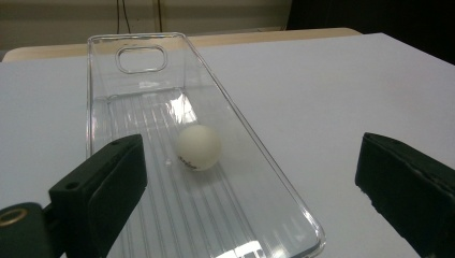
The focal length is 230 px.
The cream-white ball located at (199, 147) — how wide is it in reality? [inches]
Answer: 1.5 inches
